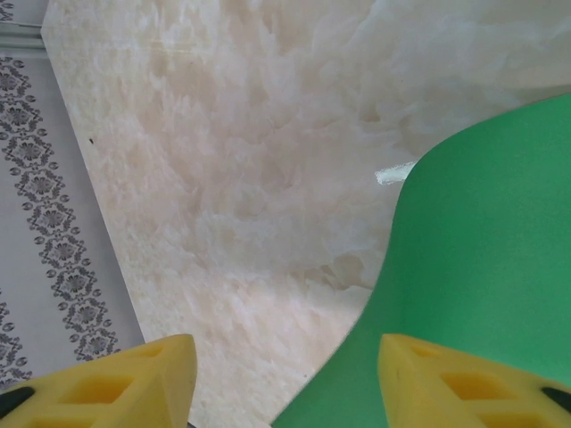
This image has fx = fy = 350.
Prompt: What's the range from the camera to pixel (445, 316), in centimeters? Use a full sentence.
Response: Pixel (445, 316) appears at a camera distance of 18.9 cm.

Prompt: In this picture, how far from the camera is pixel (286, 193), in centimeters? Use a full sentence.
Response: The range from the camera to pixel (286, 193) is 27.0 cm.

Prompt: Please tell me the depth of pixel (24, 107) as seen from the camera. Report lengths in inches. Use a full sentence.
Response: The camera sees pixel (24, 107) at a depth of 22.7 in.

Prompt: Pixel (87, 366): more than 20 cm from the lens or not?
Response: no

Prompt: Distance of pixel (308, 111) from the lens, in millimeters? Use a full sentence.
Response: Seen from the camera, pixel (308, 111) lies at a depth of 233 mm.

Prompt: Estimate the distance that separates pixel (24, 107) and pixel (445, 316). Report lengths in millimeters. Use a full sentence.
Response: Measured point to point, pixel (24, 107) and pixel (445, 316) are 690 mm apart.

